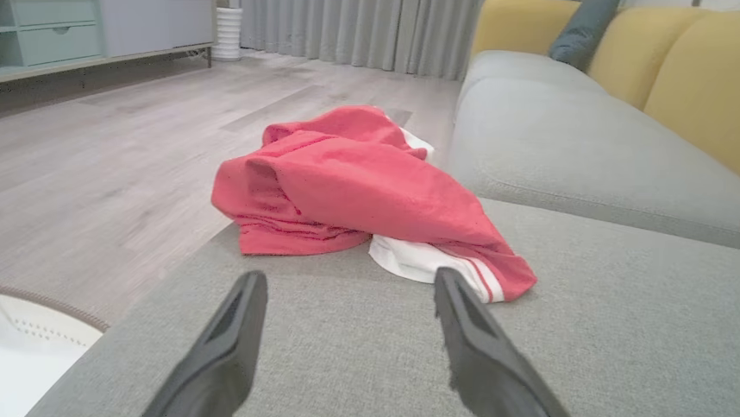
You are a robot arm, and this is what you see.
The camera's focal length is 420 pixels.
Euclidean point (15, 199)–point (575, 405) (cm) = 143
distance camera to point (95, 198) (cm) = 118
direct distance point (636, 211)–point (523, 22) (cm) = 237
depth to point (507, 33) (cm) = 274
